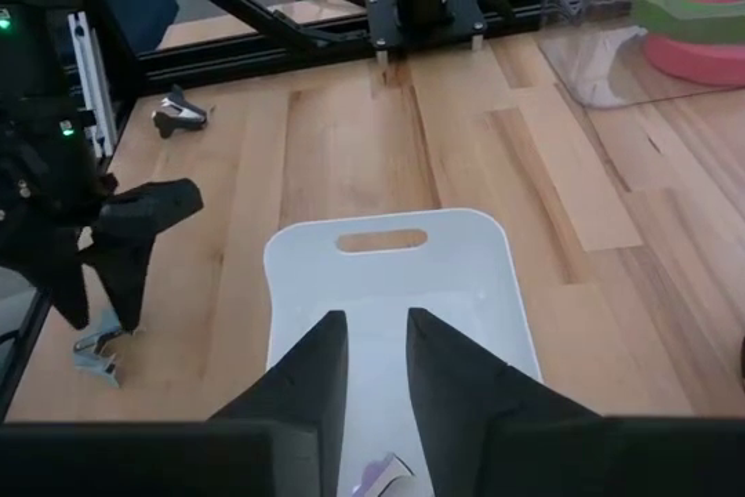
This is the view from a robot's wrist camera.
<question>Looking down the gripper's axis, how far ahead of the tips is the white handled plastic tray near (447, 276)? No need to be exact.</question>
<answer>18 centimetres along the approach axis.</answer>
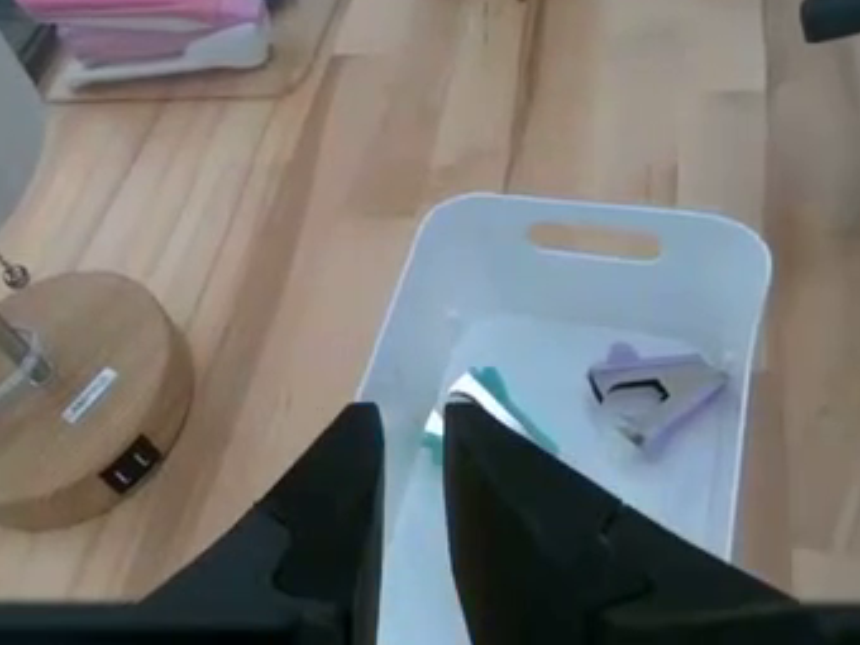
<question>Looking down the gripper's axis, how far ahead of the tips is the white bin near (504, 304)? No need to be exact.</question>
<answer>28 centimetres along the approach axis.</answer>
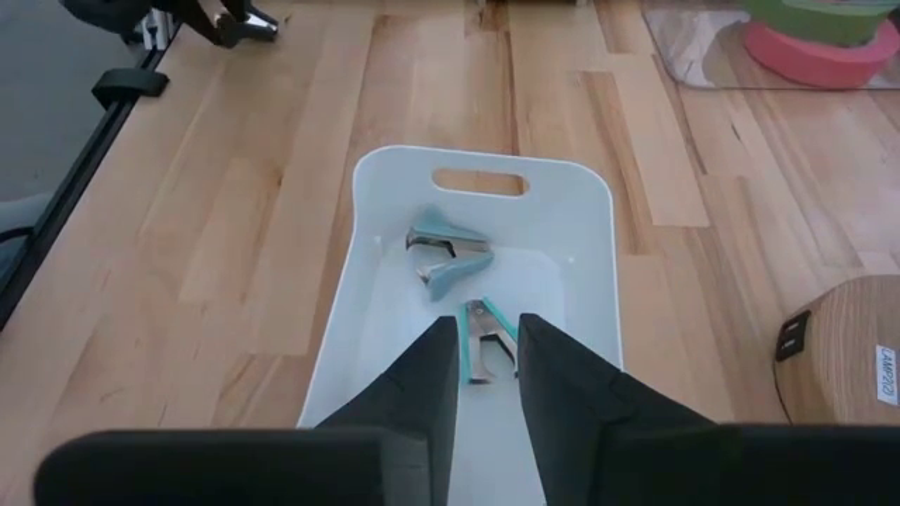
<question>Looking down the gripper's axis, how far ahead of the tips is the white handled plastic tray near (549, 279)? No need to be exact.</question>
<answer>18 centimetres along the approach axis.</answer>
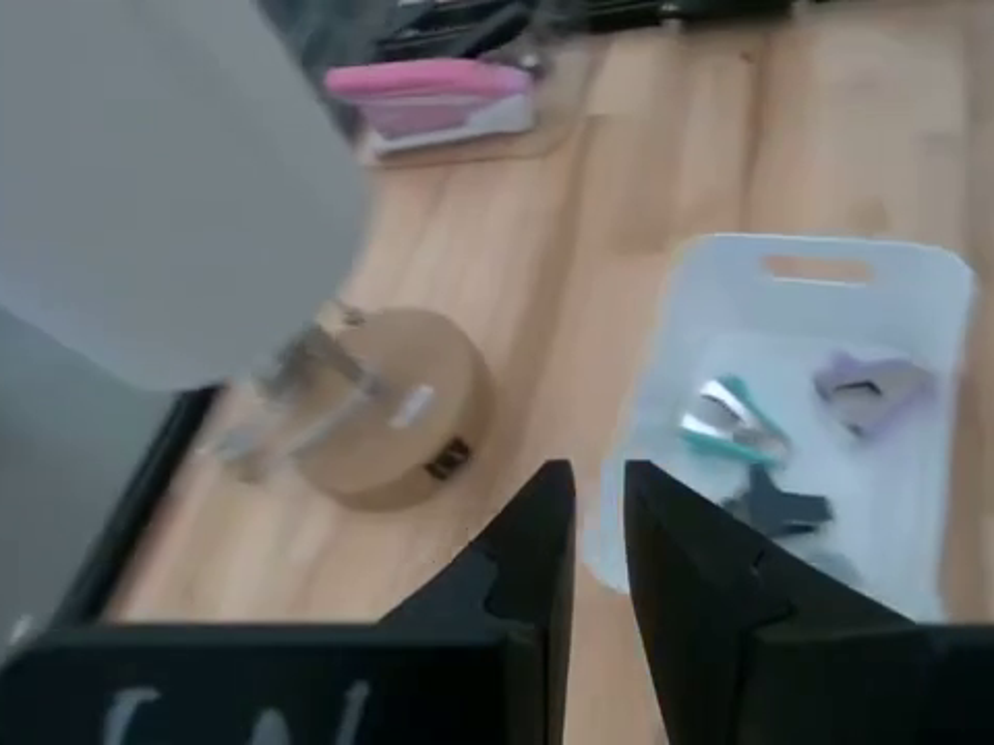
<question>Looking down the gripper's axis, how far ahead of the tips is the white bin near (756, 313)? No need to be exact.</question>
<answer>29 centimetres along the approach axis.</answer>
